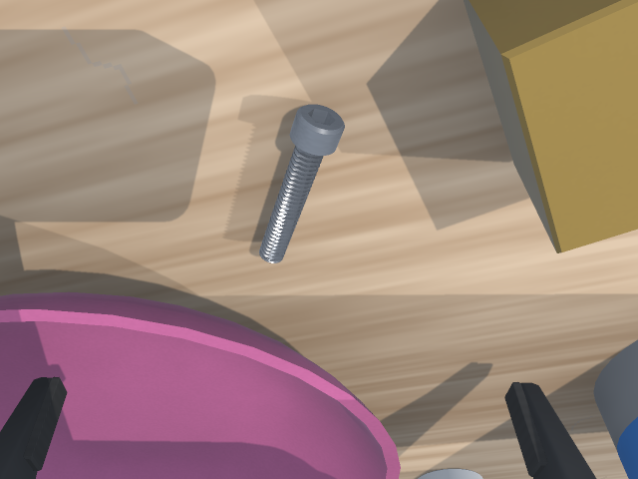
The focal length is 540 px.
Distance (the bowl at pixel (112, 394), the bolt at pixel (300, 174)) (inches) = 3.5
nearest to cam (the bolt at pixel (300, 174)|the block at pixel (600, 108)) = block
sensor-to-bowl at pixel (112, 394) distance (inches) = 5.4
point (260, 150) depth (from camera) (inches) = 3.6
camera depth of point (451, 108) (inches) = 3.4
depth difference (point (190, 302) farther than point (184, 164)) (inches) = 1.0
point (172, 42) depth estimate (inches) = 3.0
